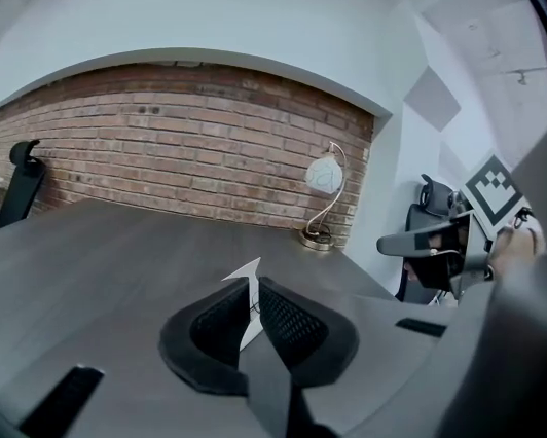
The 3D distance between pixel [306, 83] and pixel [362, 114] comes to 361 millimeters.
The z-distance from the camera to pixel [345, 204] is 790 millimeters.
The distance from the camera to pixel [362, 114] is 661 millimeters.
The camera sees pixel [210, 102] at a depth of 503 millimeters.
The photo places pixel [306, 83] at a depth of 512 millimeters.
